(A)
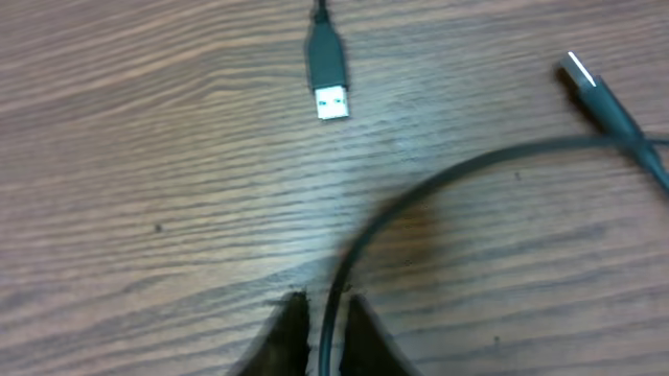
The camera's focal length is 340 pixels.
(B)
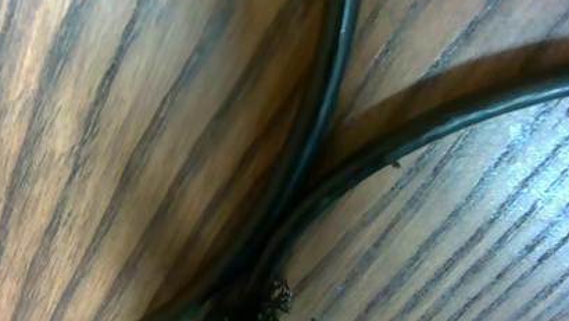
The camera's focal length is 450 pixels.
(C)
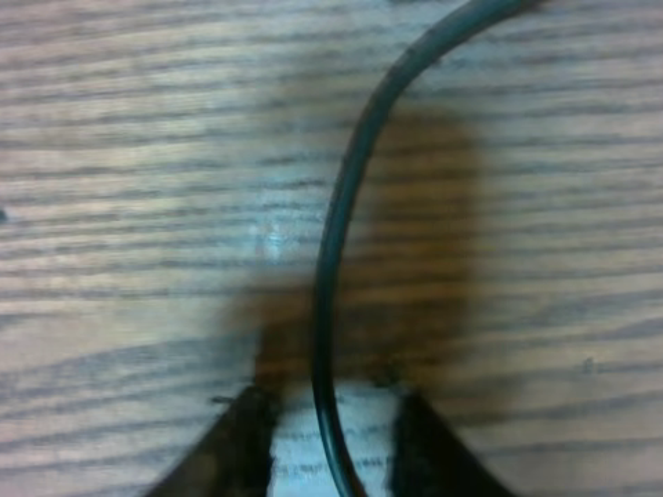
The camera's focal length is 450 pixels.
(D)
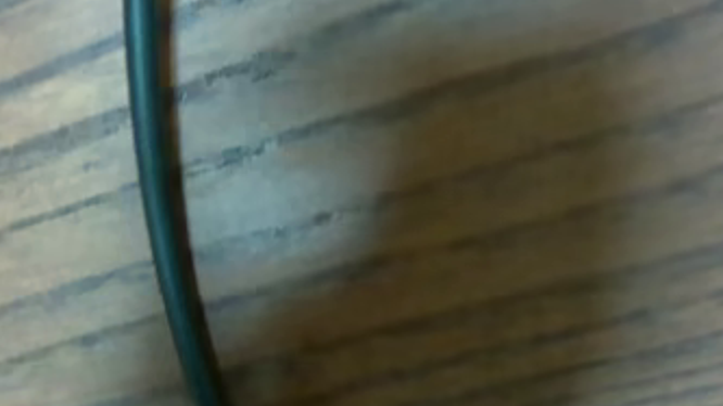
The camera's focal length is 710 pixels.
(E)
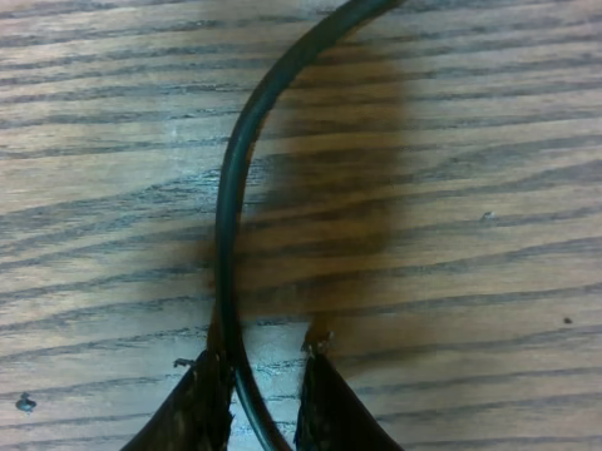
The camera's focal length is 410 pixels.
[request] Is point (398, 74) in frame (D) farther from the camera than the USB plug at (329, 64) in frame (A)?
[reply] No
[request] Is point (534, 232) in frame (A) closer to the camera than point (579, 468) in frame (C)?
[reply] No
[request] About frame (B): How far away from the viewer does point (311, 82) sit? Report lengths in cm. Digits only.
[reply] 7.0
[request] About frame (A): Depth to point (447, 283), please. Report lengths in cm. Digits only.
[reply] 13.7
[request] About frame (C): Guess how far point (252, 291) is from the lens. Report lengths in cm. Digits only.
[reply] 9.5
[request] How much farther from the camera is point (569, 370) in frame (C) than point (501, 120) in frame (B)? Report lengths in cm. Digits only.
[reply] 2.1
